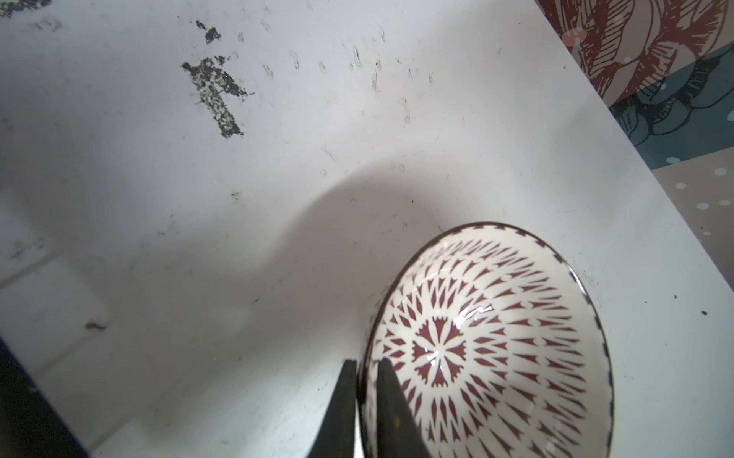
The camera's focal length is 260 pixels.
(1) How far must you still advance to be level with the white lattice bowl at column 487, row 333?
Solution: 39 millimeters.
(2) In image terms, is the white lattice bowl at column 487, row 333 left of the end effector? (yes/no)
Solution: No.
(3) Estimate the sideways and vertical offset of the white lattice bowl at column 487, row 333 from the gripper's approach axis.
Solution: 68 millimeters right; 25 millimeters down.
